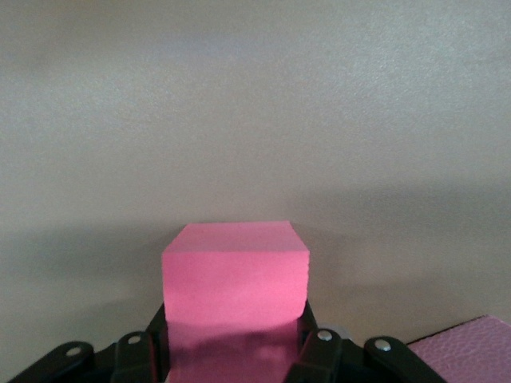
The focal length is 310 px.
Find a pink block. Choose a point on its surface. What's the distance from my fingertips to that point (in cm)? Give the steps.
Where the fingertips would meet: pixel (236, 305), depth ≈ 16.4 cm
Pink block: pixel (236, 277), depth ≈ 11.9 cm
Ahead = object depth - fingertip depth = 11.9 - 16.4 = -4.5 cm
Right of the fingertips ≈ 0.3 cm
Down from the fingertips ≈ -2.7 cm
Straight-line distance = sqrt(ahead^2 + right^2 + down^2) = sqrt((-4.5)^2 + 0.3^2 + (-2.7)^2) = 5.3 cm
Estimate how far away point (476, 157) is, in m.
0.17
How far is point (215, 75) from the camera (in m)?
0.17
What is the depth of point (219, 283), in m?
0.12
